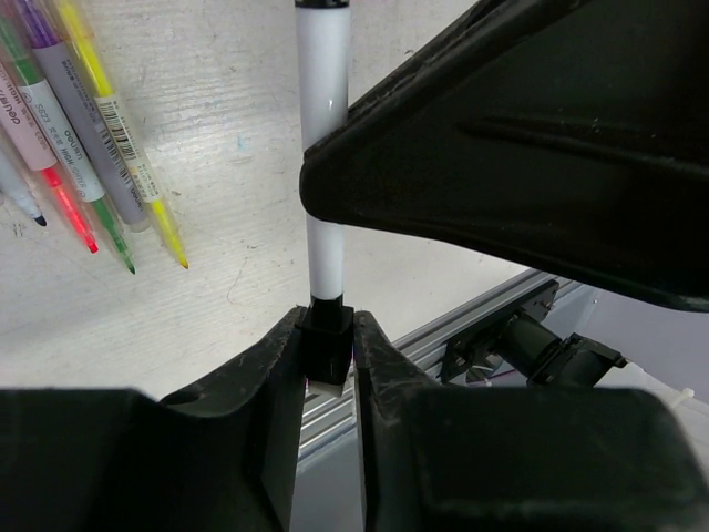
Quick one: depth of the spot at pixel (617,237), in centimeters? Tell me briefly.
The camera is separated from the spot at pixel (617,237) by 8 centimeters.
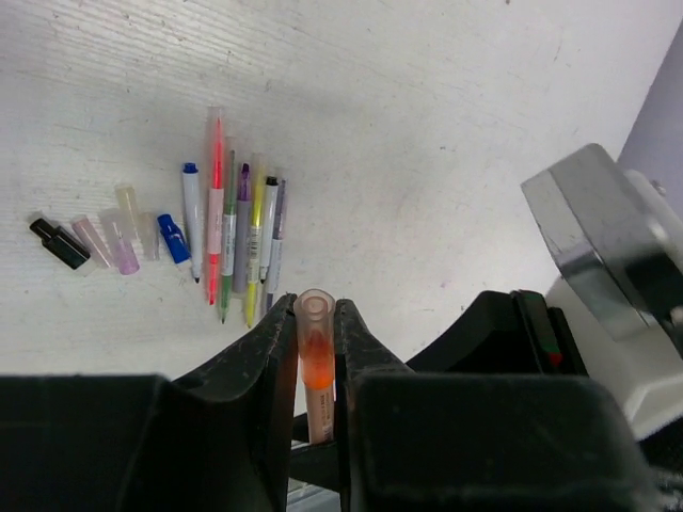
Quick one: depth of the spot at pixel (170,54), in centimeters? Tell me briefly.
The camera is separated from the spot at pixel (170,54) by 24 centimeters.
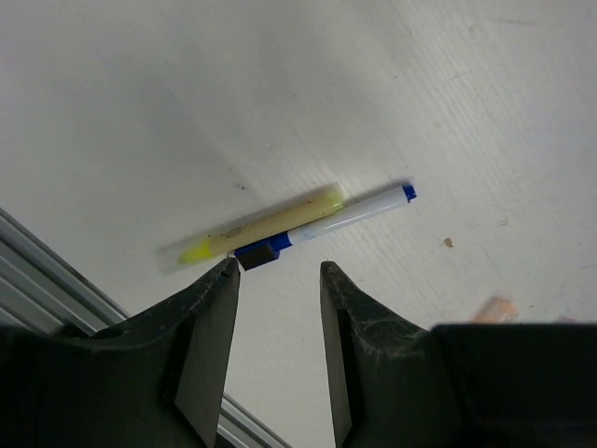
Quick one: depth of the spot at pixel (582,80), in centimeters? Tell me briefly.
The camera is separated from the spot at pixel (582,80) by 16 centimeters.
